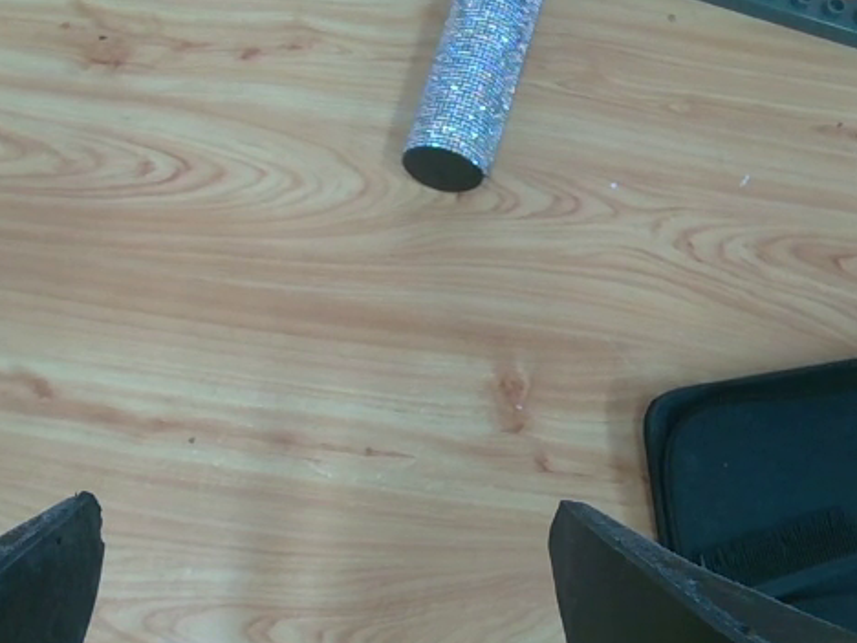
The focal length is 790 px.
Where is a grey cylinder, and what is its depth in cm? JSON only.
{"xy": [477, 65], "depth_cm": 34.7}
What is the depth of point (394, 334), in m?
0.36
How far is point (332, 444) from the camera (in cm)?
34.9
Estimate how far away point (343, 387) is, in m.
0.35
